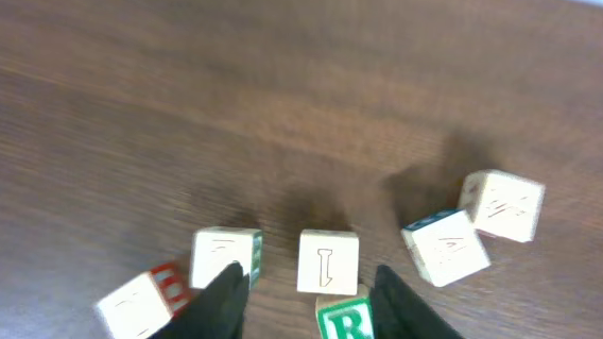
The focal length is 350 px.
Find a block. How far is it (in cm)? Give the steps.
Position in the image: (502, 198)
Edges: (492, 233), (507, 174)
Apparent span = √((507 − 492)² + (233 − 174)²) = 61 px
Real span ≈ 3.3 cm
Depth = focal length × real span / apparent span = 350 × 3.3 / 61 = 18.9 cm
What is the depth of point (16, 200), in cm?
22.3
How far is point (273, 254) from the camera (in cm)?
21.0
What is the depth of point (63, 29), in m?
0.242
